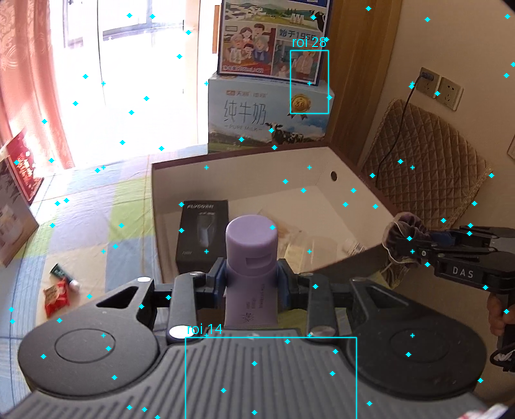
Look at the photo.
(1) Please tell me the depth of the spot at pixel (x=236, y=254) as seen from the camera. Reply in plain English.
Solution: About 11.6 centimetres from the camera.
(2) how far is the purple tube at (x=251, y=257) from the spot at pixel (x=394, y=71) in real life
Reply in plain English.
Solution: About 90.4 centimetres, straight-line.
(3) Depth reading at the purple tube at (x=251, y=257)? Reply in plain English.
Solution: About 11.5 centimetres from the camera.
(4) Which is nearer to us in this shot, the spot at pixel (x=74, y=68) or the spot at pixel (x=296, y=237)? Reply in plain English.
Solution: The spot at pixel (x=296, y=237) is nearer the lens.
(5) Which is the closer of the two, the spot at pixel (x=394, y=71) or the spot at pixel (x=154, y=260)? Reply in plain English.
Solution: The spot at pixel (x=154, y=260) sits closer.
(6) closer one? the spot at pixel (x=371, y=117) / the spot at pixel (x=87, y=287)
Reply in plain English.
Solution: Going with the spot at pixel (x=87, y=287).
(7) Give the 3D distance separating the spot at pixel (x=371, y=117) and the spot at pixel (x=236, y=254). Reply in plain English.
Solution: approx 92.3 centimetres
